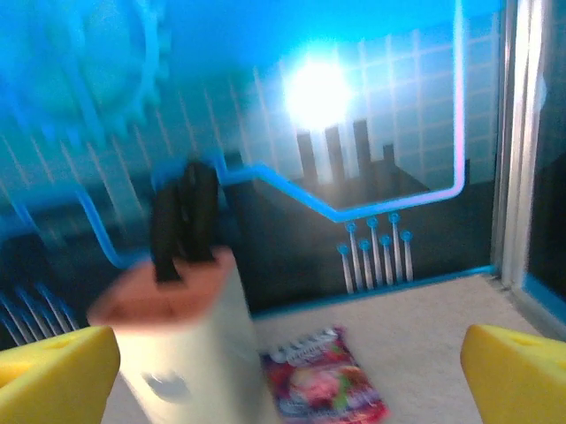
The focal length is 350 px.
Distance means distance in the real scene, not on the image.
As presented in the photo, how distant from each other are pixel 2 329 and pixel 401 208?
738mm

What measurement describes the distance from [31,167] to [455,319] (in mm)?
671

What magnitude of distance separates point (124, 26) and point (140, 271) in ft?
1.053

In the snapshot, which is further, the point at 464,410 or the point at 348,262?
the point at 348,262

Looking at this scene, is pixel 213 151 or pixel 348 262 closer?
pixel 213 151

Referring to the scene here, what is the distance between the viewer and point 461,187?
56.5 centimetres

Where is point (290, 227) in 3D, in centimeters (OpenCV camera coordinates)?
(1.0, 2.0, 57.7)

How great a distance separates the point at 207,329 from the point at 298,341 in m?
0.195

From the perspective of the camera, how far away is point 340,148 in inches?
20.90

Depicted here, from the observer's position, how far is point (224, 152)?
52.4 cm

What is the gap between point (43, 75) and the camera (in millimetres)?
468

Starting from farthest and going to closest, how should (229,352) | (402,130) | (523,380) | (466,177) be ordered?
(466,177), (402,130), (229,352), (523,380)

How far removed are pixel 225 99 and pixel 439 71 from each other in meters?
0.308

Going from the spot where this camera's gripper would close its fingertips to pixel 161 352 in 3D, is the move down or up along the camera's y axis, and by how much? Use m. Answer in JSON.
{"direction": "down", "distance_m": 0.097}

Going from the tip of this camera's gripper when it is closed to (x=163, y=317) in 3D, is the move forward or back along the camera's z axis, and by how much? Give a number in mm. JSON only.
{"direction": "forward", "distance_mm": 247}

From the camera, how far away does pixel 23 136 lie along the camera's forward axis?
497mm

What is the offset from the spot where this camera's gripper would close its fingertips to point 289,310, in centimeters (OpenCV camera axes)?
(0.8, 13.4, 52.0)

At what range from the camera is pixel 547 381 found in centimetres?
6.5

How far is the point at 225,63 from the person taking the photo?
0.475m

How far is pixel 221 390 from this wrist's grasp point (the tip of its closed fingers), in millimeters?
313

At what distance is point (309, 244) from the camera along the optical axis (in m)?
0.591

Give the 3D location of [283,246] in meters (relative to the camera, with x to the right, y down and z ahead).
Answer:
(-0.001, 0.052, 0.590)

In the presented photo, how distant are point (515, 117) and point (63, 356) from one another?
0.593 metres

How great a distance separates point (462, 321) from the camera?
50.3cm

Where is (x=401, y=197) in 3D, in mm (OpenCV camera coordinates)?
(193, -30, 567)

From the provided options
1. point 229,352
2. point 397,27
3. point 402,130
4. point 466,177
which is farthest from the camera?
point 466,177

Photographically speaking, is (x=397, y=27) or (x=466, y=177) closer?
(x=397, y=27)
